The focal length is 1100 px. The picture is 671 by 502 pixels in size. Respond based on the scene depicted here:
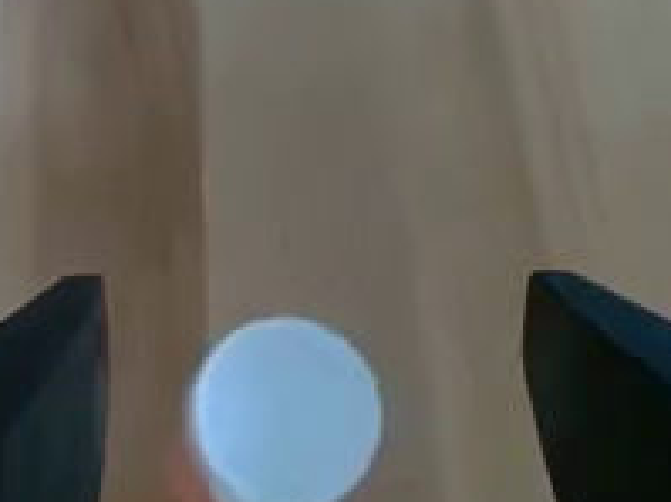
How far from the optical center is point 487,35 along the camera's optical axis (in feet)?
0.842

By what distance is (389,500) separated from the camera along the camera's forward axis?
214 mm

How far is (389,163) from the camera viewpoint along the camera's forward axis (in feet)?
0.785

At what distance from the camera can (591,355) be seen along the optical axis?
0.094 meters

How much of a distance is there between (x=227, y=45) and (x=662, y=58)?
105mm

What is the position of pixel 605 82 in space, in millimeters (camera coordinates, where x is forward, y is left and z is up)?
(260, -62, 40)

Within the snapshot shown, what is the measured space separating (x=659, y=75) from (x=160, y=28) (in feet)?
0.389

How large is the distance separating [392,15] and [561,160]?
0.165ft

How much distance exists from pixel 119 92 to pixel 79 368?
5.92 inches

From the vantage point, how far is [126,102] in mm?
230

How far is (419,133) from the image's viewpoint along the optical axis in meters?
0.244

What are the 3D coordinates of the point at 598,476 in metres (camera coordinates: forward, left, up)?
(0.095, -0.021, -0.018)

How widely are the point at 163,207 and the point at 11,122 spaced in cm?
3.7

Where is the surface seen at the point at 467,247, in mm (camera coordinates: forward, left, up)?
(237, -27, 1)

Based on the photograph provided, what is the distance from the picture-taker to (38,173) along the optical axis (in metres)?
0.220

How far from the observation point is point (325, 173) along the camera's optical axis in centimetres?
23.5

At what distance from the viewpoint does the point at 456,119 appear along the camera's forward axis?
0.247 metres
